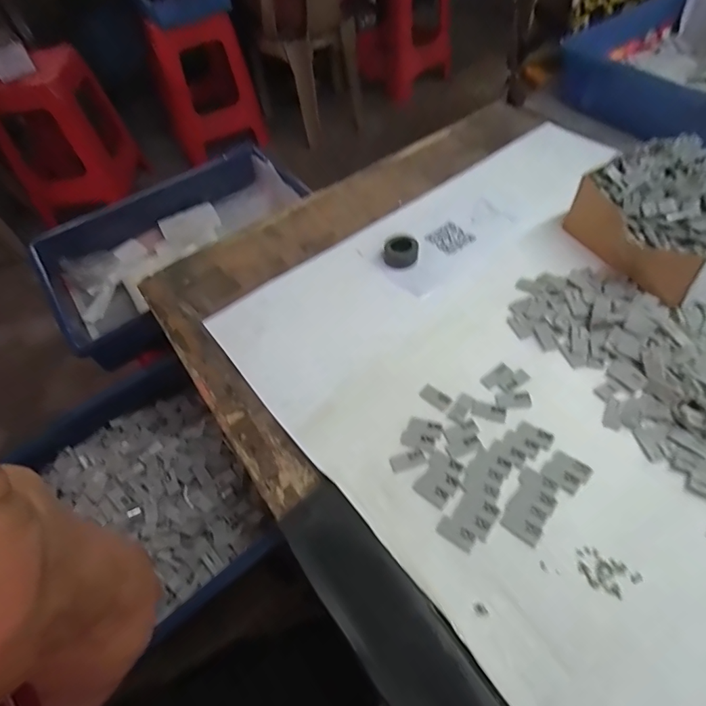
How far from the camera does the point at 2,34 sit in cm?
178.3

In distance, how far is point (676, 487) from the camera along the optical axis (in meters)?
0.341

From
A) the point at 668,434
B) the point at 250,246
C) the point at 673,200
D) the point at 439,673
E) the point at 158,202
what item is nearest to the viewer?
the point at 439,673

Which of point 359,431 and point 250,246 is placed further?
point 250,246

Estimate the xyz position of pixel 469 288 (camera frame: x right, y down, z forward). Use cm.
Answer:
(12.5, -7.0, 48.0)

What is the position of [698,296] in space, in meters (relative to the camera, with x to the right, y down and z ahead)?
(0.328, -0.054, 0.430)

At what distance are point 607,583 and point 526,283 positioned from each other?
0.941 ft

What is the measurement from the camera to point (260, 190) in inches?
34.42

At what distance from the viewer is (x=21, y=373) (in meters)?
1.305

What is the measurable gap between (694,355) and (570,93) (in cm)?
47.6

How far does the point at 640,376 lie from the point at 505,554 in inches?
7.99

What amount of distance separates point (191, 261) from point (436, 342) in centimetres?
30.9

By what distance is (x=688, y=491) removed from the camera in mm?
338

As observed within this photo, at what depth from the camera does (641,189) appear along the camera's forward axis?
0.444 metres

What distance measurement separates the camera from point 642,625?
0.287 metres

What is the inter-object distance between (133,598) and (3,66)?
2.147 m

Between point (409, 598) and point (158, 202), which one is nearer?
point (409, 598)

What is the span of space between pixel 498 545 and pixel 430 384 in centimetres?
14.4

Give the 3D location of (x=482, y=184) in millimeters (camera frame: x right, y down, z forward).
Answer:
(164, -215, 570)

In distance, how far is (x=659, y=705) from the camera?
261mm

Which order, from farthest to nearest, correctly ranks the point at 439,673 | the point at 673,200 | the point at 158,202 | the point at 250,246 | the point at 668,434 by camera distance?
the point at 158,202
the point at 250,246
the point at 673,200
the point at 668,434
the point at 439,673

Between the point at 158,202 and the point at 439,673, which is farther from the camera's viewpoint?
the point at 158,202

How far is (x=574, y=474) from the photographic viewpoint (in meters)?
0.346
